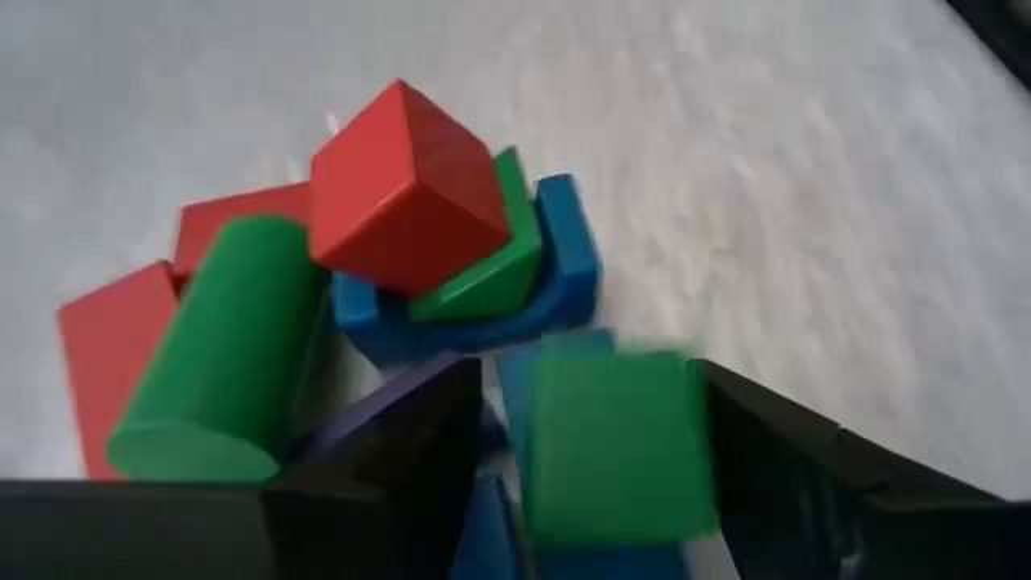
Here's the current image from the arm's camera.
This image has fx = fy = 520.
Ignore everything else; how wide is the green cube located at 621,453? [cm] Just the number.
2.8
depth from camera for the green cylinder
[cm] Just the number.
9.2
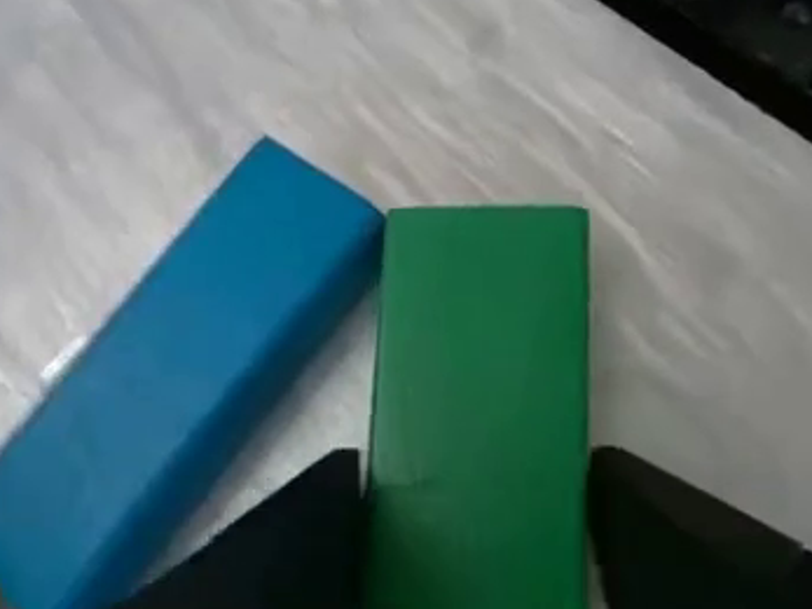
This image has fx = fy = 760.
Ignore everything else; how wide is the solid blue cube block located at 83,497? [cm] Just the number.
2.5
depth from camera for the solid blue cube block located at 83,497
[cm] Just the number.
10.2
